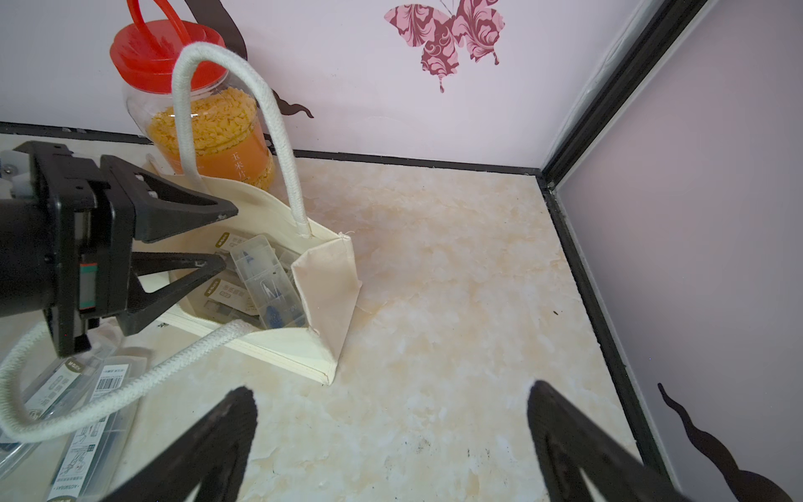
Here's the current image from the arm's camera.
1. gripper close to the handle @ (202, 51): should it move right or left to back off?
right
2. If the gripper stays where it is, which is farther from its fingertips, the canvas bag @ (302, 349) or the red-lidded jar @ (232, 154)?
red-lidded jar
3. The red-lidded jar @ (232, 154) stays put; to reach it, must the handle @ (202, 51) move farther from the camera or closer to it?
farther
